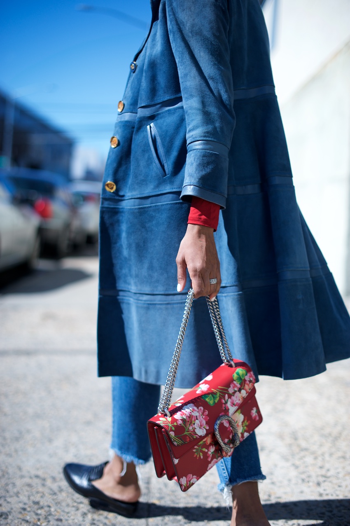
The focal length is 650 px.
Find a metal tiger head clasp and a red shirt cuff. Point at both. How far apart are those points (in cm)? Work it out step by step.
Metal tiger head clasp: at (234, 431), depth ≈ 139.8 cm
Red shirt cuff: at (204, 213), depth ≈ 137.8 cm
Difference in the image plane ≈ 47.2 cm
Depth difference = 139.8 - 137.8 = 2.0 cm
Straight-line distance = sqrt(difference in the image plane^2 + depth difference^2) = sqrt(47.2^2 + 2.0^2) = 47.2 cm
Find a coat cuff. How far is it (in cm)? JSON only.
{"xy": [206, 172], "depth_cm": 135.9}
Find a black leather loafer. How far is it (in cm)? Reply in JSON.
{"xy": [92, 492], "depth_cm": 172.9}
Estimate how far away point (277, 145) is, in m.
1.474
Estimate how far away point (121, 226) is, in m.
1.596
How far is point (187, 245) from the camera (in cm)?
138.1
